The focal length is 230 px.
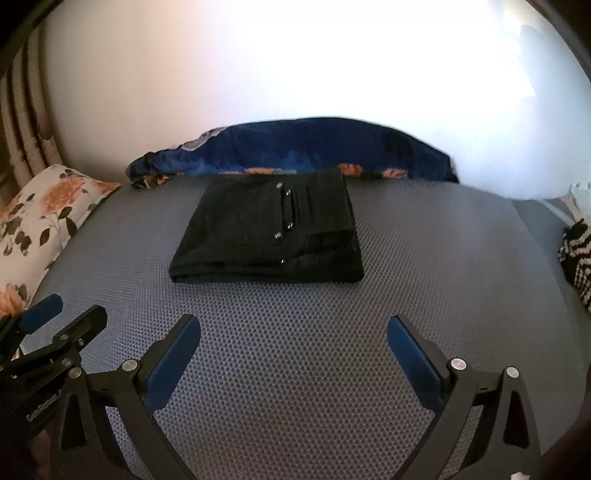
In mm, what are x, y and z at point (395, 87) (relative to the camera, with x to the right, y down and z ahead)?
(221, -363, 373)

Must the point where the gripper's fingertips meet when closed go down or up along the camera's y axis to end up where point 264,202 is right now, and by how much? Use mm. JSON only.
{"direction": "up", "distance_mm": 107}

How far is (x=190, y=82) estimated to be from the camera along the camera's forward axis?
0.41 m

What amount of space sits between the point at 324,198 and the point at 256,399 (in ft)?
0.87

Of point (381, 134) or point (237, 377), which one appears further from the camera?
point (381, 134)

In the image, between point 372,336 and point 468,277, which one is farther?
point 468,277

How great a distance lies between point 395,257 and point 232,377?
0.25m

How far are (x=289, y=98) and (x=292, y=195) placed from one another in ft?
0.90

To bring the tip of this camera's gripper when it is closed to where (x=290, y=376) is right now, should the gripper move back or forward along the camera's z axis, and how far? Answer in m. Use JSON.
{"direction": "forward", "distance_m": 0.056}

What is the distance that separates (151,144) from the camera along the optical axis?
0.53 metres

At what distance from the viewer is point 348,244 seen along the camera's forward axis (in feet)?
0.89

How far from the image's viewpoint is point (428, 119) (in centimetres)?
39.8

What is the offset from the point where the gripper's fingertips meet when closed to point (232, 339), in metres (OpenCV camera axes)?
(-0.065, 0.054, 0.085)

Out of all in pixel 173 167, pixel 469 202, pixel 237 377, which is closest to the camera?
pixel 237 377

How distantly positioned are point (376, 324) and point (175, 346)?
0.658 feet

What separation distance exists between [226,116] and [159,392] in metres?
0.57

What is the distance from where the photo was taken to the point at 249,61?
0.38m

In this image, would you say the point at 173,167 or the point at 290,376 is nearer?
the point at 290,376

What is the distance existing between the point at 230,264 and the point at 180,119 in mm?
485

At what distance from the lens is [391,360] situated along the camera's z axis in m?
0.19

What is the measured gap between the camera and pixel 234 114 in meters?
0.47

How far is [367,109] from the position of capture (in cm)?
41.7

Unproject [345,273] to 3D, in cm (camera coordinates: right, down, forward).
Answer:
(5.9, 2.7, 26.3)

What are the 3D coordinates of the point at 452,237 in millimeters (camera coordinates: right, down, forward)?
(264, -22, 316)

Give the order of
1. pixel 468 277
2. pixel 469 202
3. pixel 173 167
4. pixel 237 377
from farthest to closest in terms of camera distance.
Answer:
pixel 173 167 > pixel 469 202 > pixel 468 277 > pixel 237 377

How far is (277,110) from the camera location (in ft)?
1.48

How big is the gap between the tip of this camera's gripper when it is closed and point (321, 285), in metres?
0.14
